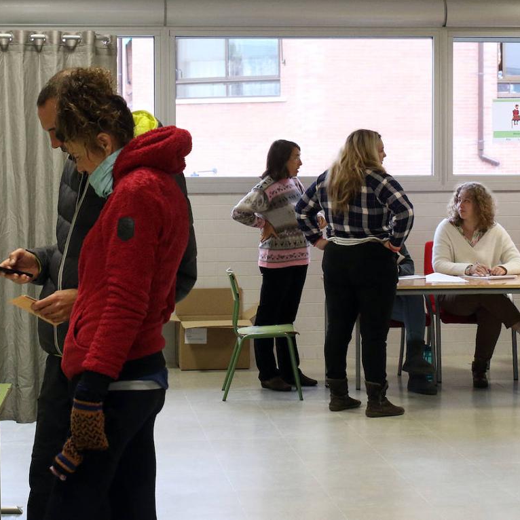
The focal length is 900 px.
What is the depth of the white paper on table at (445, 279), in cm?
528.9
